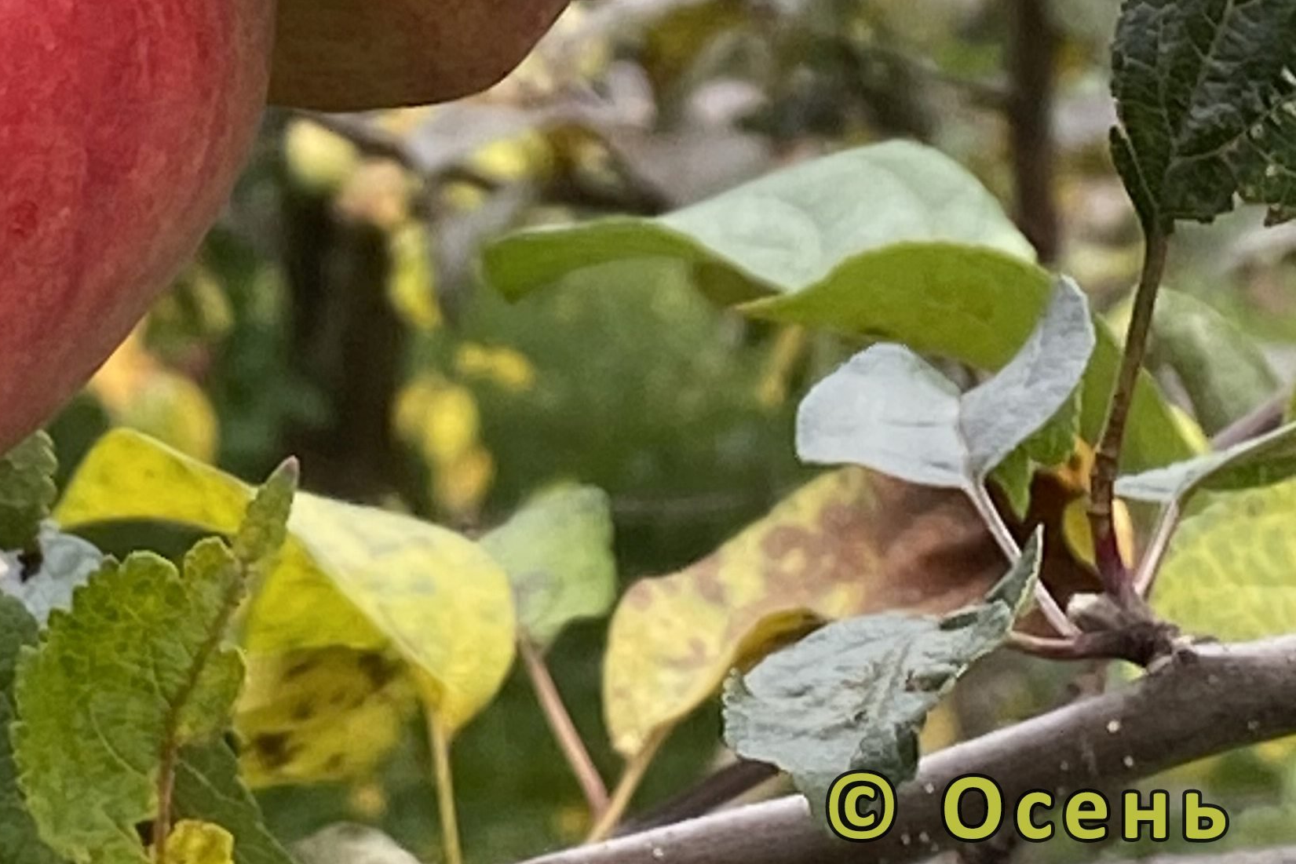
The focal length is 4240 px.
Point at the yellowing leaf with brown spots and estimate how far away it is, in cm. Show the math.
Position in the image: (784, 591)
Endpoints: (604, 676), (969, 506)
Span in pixels = √((969 − 604)² + (676 − 506)²) = 403 px
Physical span ≈ 4.7 cm
Depth = focal length × physical span ÷ span in pixels = 4240 × 4.7 ÷ 403 = 49.4 cm
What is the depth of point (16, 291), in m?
0.331
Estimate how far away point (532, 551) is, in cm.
54.5
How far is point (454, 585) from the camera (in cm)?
49.8
